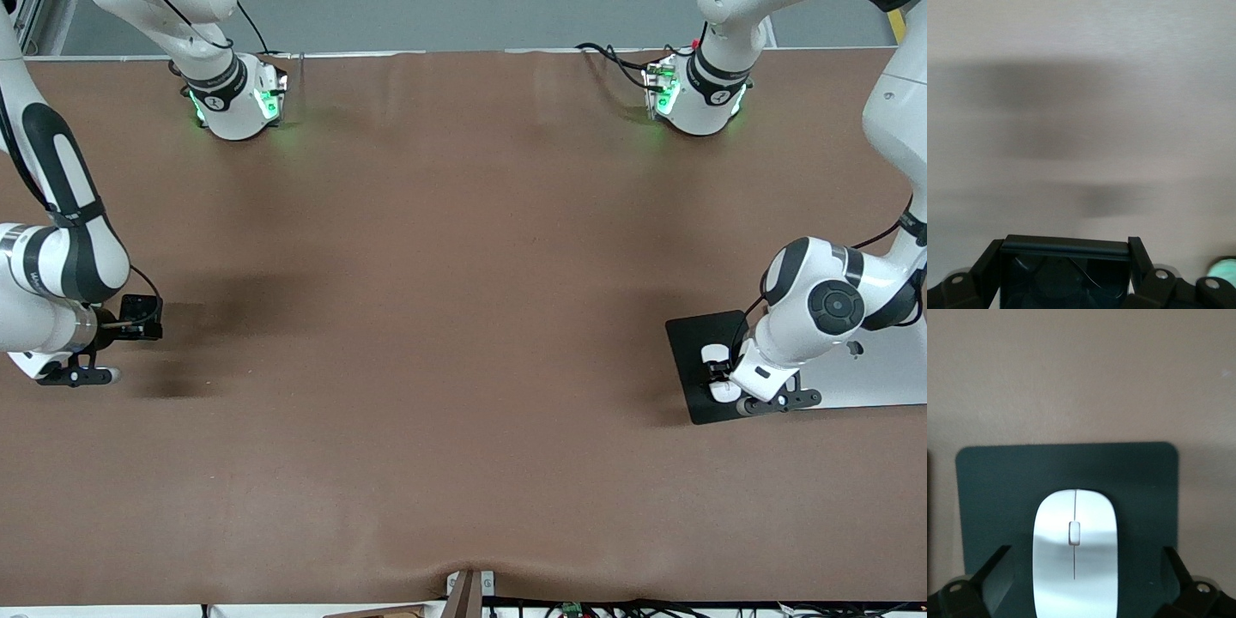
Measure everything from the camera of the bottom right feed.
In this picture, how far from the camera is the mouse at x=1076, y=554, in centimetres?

I'd estimate 16.6 cm.

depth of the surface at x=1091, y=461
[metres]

Approximately 0.181 m.

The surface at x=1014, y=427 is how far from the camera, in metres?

Its depth is about 0.186 m.

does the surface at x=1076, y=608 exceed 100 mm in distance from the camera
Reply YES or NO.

YES.

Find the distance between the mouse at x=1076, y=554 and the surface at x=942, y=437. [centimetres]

About 12.8 cm, straight-line.

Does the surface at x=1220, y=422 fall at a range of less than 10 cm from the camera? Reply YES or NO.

NO.

